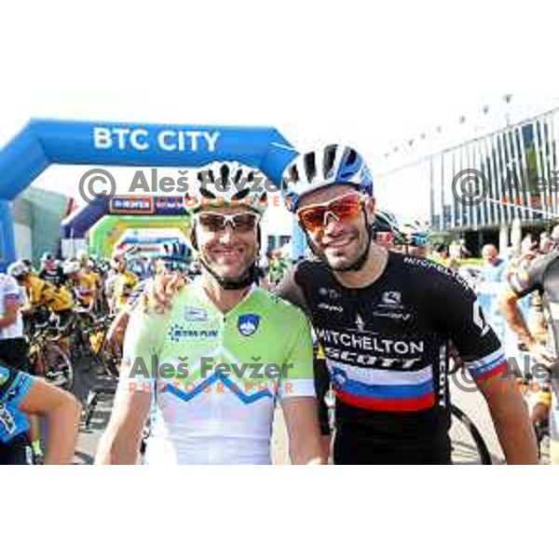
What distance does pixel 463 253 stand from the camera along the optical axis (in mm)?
10703

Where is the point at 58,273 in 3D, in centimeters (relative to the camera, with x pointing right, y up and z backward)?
(-362, 10, -976)

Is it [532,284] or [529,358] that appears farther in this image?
[529,358]

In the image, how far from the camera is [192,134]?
13.5 feet

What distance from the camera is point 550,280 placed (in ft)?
9.16

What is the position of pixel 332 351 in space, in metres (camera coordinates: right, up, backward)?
(0.18, -0.24, -1.99)

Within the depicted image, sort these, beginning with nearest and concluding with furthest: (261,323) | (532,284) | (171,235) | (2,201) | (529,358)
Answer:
1. (261,323)
2. (532,284)
3. (2,201)
4. (529,358)
5. (171,235)

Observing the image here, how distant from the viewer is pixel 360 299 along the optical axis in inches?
76.0

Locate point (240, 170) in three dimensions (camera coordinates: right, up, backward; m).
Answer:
(-0.13, 0.36, -1.97)

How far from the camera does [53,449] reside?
1829mm

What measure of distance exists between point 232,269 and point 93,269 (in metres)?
9.36

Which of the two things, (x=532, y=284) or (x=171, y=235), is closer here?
(x=532, y=284)

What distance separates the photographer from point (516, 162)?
6656 mm

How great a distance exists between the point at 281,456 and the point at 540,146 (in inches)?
199

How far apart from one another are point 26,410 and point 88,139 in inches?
110

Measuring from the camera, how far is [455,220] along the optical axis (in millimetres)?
6852

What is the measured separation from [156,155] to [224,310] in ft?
8.83

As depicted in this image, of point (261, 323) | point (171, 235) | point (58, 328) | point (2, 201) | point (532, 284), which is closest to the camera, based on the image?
point (261, 323)

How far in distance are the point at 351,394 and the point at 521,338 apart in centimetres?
160

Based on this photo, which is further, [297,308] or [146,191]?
[146,191]

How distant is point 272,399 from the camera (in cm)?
178

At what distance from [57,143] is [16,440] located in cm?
275

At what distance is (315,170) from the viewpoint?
1.95 metres
